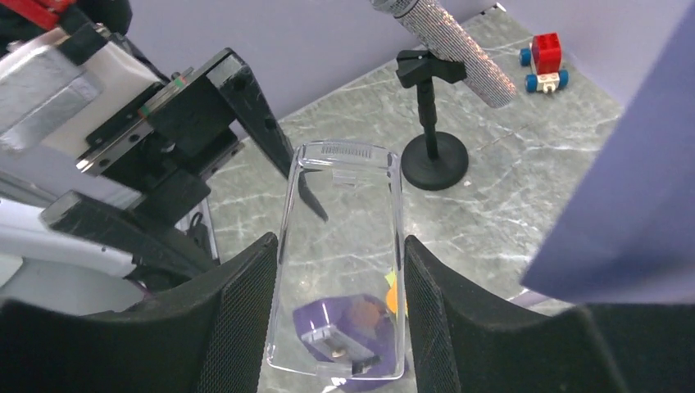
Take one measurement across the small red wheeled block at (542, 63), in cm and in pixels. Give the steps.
Physical size ≈ 9.5 cm
Endpoints: (536, 35), (549, 92)
Size in the image = √((549 − 536)² + (92 − 35)²) = 58 px
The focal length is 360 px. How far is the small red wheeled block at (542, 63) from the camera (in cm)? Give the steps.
Distance = focal length × physical size ÷ size in the image = 360 × 9.5 ÷ 58 = 59.0 cm
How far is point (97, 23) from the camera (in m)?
0.197
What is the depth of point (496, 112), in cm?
61.1
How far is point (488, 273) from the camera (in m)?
0.493
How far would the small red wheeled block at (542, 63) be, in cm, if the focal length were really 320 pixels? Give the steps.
Distance = focal length × physical size ÷ size in the image = 320 × 9.5 ÷ 58 = 52.4 cm
